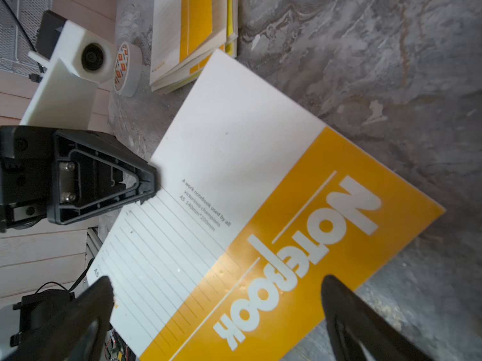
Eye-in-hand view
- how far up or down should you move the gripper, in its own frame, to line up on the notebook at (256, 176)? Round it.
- The up/down offset of the notebook at (256, 176) from the tool axis, in the end effector's frame, is 1in up.
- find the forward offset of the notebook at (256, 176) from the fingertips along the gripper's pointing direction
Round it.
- The remaining forward travel before the fingers are even with the notebook at (256, 176) is 2in.
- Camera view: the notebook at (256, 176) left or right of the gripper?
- Aligning the TCP with the notebook at (256, 176) requires a shift to the right.
